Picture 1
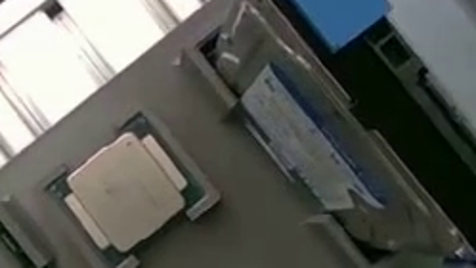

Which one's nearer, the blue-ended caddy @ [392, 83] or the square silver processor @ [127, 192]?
The blue-ended caddy.
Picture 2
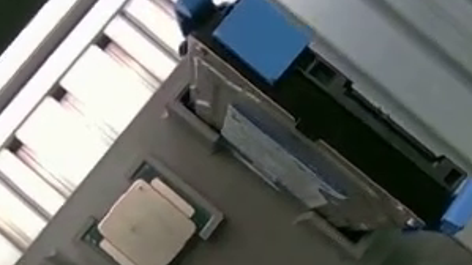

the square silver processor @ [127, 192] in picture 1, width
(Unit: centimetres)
5.0 centimeters.
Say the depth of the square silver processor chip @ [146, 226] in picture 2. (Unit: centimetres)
33.8 centimeters.
